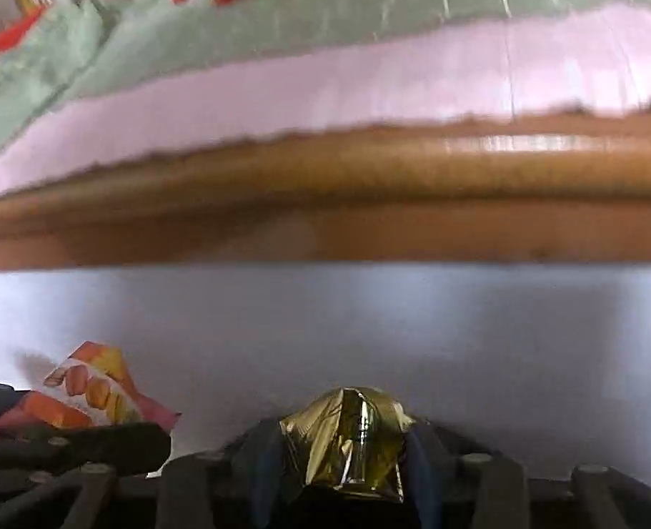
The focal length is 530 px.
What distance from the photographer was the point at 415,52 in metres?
0.197

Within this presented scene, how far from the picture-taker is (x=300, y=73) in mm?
211

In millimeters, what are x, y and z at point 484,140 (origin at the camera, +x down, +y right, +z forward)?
(-39, 50, 160)

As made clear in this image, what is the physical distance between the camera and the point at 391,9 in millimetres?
240

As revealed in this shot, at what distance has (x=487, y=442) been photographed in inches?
14.20

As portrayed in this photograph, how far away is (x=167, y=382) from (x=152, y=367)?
0.063 ft

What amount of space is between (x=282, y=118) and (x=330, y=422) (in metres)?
0.111

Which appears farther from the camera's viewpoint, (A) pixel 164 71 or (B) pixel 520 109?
(A) pixel 164 71

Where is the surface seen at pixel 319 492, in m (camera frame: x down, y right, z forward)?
(0.054, -0.002, 0.118)

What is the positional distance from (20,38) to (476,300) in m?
0.608

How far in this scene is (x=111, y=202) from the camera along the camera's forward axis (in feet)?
0.724

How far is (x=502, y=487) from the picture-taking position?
0.078 meters

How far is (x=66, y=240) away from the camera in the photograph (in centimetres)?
26.9

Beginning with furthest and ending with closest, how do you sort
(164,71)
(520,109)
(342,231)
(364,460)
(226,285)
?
(226,285)
(164,71)
(342,231)
(520,109)
(364,460)

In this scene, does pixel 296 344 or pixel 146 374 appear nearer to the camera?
pixel 296 344

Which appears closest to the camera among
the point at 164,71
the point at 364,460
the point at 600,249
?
the point at 364,460

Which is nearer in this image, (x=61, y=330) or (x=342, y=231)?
(x=342, y=231)

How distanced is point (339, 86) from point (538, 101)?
0.245 ft

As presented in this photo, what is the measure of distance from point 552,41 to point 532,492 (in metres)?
0.166

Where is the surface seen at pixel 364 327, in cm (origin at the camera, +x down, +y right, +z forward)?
(3.6, 2.2, 30.0)

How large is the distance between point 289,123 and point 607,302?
0.564 feet

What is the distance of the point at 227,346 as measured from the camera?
1.159ft

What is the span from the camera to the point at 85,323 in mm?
389
